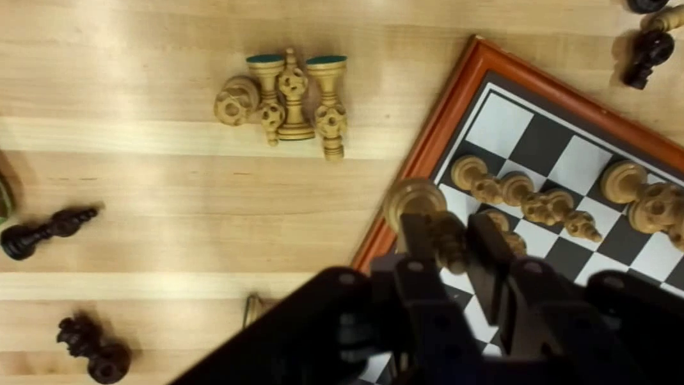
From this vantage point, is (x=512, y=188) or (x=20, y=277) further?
(x=20, y=277)

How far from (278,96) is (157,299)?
0.21 meters

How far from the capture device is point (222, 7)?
1.118 ft

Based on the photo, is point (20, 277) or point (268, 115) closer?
point (268, 115)

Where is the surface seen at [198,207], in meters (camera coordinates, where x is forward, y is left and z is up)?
(0.389, 0.117, -0.012)

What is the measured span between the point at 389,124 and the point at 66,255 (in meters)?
0.29

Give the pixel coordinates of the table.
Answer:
(178, 221)

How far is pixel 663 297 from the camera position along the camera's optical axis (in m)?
0.11

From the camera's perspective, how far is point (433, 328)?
0.09 meters

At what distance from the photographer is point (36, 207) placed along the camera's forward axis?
385 millimetres

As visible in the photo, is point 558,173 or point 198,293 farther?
point 198,293

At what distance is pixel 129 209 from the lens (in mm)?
388

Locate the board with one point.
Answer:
(500, 127)

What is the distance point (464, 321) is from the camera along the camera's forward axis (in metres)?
0.10

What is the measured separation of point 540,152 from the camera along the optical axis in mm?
368

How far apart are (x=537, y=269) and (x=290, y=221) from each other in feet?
0.95

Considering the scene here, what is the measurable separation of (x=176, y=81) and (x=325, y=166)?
0.419 feet

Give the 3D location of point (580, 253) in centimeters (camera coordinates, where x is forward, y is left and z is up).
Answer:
(40.1, -20.8, -5.4)

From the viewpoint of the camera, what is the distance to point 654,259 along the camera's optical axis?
1.336 ft
